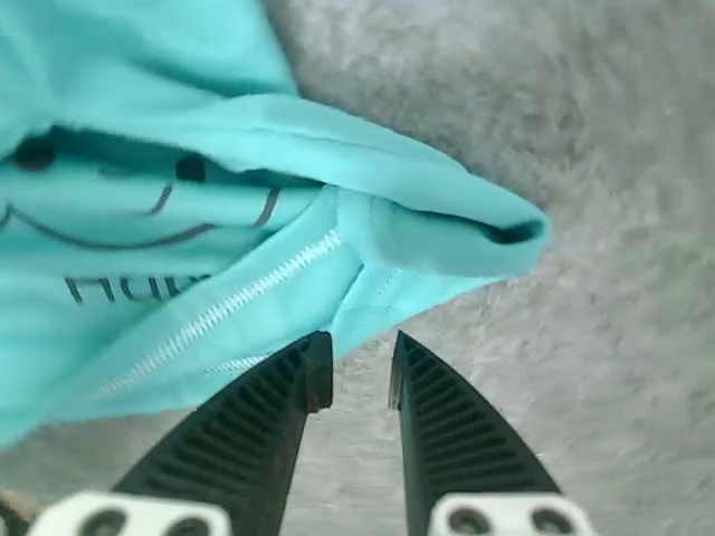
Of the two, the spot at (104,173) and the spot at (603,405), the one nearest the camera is the spot at (104,173).
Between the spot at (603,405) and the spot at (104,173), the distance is 8.0 in.
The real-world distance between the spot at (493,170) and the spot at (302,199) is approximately 2.5 in.
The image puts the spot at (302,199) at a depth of 6.3 in.
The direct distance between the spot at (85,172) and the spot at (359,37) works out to 3.5 in.
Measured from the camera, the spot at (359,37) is 5.7 in away.
